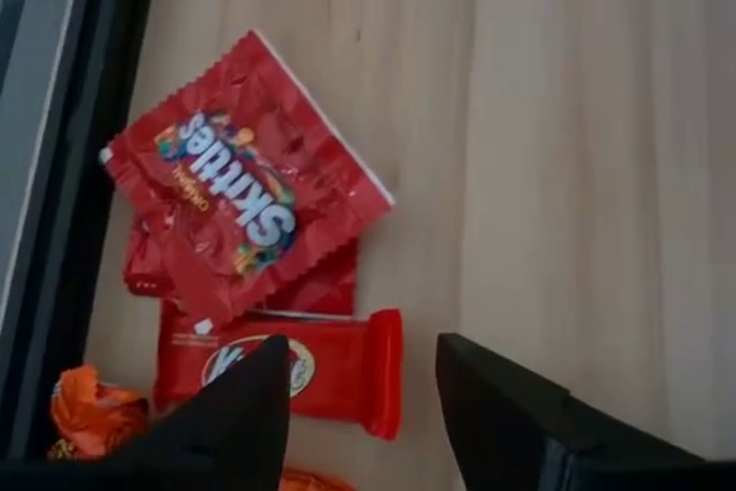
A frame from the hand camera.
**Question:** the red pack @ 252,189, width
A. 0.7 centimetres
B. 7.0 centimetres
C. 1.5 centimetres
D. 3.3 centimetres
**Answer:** B

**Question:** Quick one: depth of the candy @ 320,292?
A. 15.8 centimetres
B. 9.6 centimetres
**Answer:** A

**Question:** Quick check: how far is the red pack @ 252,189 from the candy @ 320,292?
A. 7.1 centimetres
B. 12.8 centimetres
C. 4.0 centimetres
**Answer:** C

